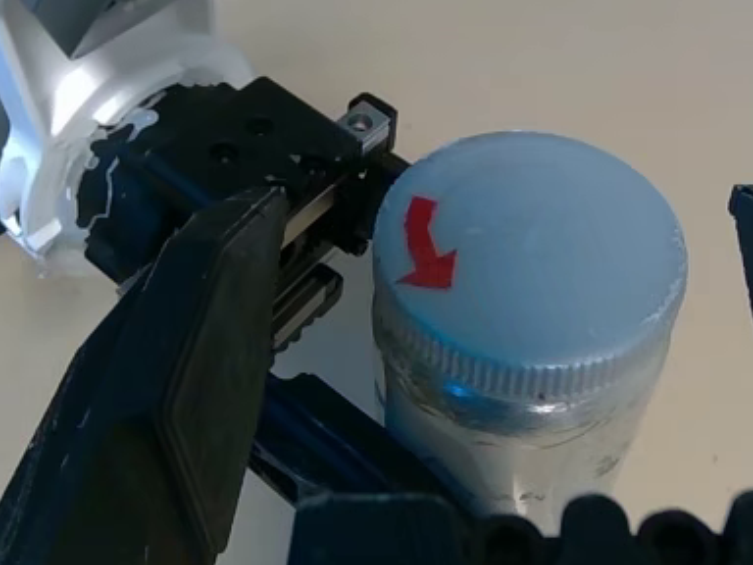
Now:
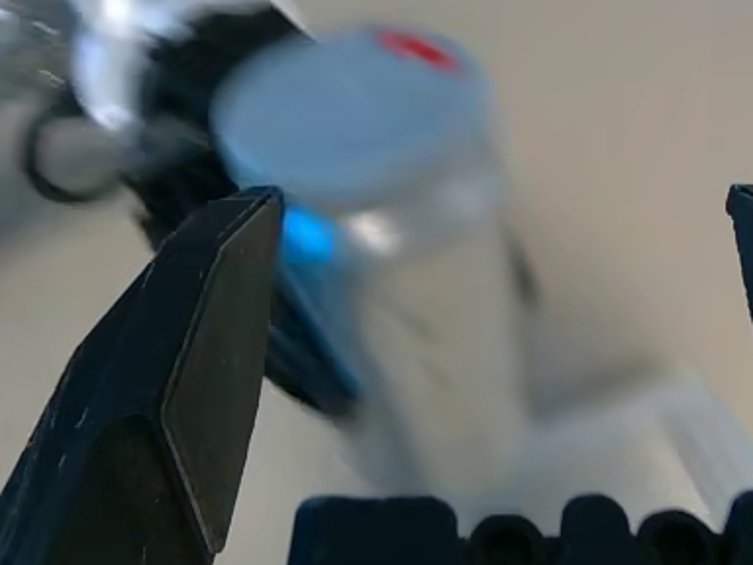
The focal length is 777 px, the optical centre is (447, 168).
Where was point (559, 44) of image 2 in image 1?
[491, 90]
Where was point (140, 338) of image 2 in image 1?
on the gripper
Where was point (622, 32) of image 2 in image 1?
[561, 85]
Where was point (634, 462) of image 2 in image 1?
out of view
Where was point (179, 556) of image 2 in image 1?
on the gripper
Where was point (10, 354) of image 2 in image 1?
out of view
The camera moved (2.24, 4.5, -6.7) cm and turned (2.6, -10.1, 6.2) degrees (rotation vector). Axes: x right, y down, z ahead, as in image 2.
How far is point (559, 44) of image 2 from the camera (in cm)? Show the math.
Same point in image 1: (491, 90)
Lens distortion: small
Without the rotation = (491, 90) rotated by (-2.6, 10.1, -6.2) degrees = (624, 112)
Parallax in y = 112 - 44 = 68 px
Pixels from centre = 112 - 168 = -56 px
Depth = (focal length * move down - pixels from centre * move ahead) / parallax = (777 * 4.5 - (-56) * (-6.7)) / 68 = (3496.5 - 375.2) / 68 = 3121.3 / 68 = 45.9 cm
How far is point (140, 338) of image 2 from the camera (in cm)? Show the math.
Same point in image 1: it moves with the camera, so can't triangulate
Estimated depth ≈ 8.6 cm
